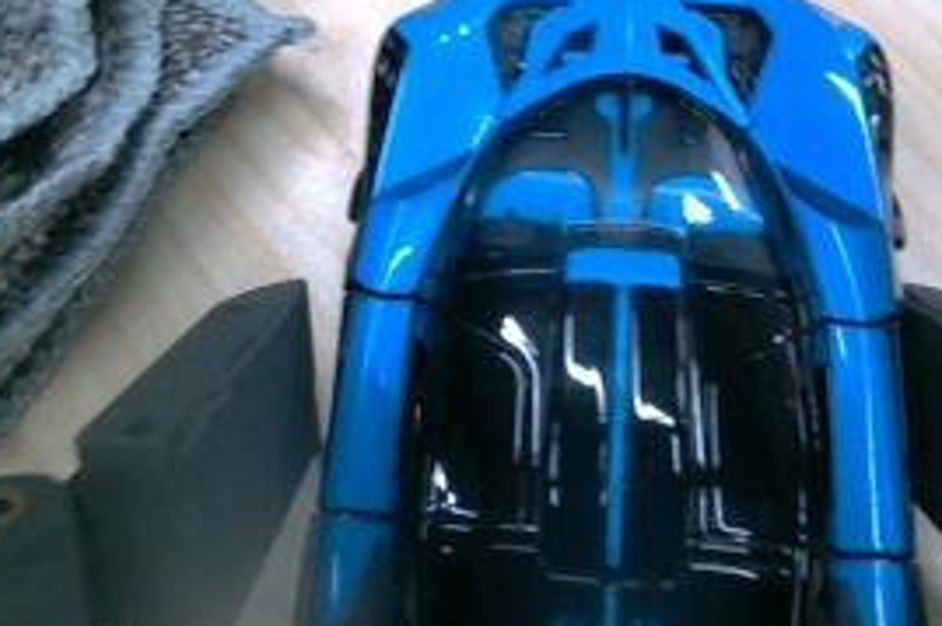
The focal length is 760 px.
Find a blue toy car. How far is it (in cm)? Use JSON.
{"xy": [614, 519], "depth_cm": 6.6}
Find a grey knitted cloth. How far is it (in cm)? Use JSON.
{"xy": [22, 50], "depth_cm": 11.1}
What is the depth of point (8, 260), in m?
0.104
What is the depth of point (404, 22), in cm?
9.6
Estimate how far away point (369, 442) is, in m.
0.073
